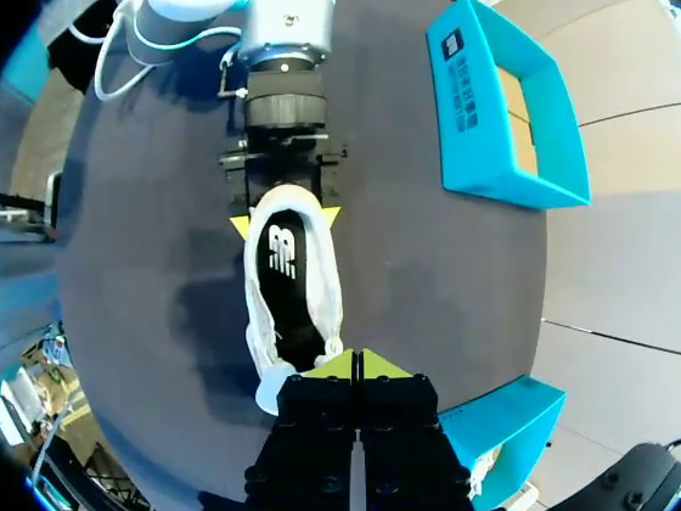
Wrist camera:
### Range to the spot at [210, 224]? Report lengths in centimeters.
Around 28.9 centimeters

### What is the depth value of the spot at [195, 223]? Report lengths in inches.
Around 11.1 inches

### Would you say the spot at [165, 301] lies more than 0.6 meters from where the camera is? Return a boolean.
False

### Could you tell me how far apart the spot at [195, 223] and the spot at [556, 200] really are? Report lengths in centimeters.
Around 57.0 centimeters

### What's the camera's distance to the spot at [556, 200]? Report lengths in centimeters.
Around 32.9 centimeters

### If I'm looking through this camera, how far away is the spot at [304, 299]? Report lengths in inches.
Around 11.5 inches

